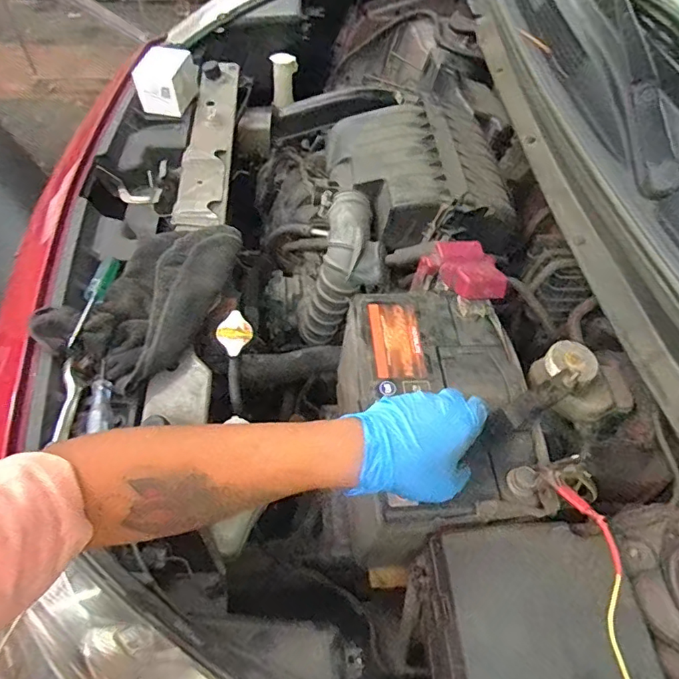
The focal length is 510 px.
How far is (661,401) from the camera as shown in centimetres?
50.8

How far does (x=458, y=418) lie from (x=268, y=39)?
1.017 m

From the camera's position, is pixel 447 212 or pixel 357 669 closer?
pixel 357 669

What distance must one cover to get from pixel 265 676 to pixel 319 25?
4.018 feet

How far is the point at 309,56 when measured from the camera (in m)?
1.177

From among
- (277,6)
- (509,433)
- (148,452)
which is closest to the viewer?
(148,452)

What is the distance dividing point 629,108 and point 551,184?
0.113 m

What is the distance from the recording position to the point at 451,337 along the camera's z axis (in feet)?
1.845

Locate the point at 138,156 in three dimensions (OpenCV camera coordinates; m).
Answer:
(-0.319, -0.291, 0.807)

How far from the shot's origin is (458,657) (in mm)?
402

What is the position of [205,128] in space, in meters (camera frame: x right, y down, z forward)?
(-0.226, -0.355, 0.856)

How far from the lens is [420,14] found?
1.156 meters

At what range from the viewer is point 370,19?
116.5 cm

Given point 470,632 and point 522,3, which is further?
point 522,3

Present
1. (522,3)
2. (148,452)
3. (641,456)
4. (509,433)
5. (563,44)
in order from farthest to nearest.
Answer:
1. (522,3)
2. (563,44)
3. (641,456)
4. (509,433)
5. (148,452)

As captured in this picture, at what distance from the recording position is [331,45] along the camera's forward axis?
3.896 feet

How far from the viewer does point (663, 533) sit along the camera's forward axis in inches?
19.39

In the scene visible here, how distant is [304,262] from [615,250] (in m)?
0.485

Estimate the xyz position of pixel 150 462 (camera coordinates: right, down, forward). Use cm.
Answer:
(-12.9, 8.4, 34.8)

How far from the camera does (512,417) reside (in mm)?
508

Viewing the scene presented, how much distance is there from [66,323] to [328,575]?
1.490 feet

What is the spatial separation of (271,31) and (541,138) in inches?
27.22

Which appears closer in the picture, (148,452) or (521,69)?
(148,452)
